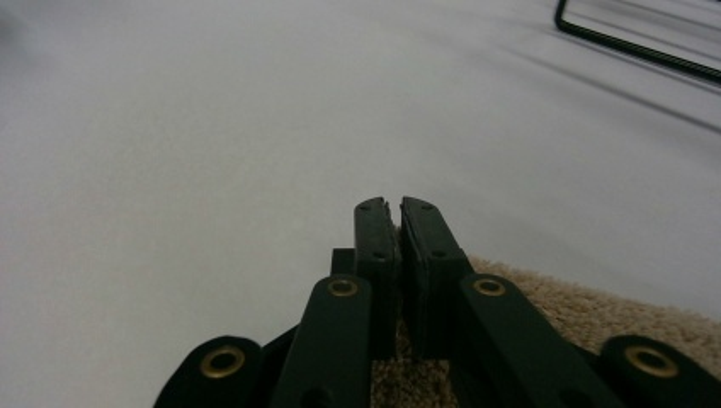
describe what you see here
a black robot gripper with its fingers nearly closed reaches in over a plain, pale surface. there's some fuzzy tan material beneath it at the lower right, and part of a dark wire object shows at the edge of the view.

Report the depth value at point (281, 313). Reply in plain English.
Looks like 0.143 m.

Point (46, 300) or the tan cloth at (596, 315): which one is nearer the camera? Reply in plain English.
The tan cloth at (596, 315) is the nearer one.

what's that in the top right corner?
it's part of a black wire rack or frame.

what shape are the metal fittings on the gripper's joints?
round, like little rings

